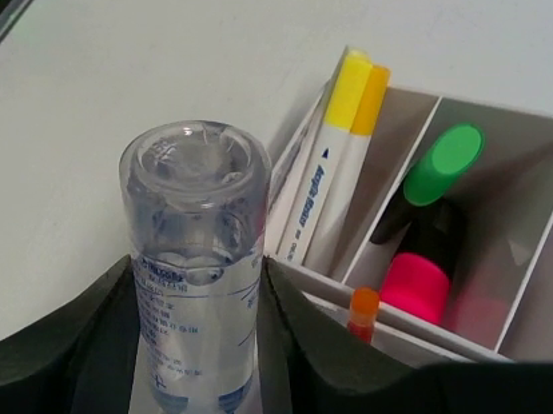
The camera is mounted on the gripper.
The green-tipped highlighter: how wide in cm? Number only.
1.6
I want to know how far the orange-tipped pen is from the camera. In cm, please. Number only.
18.1
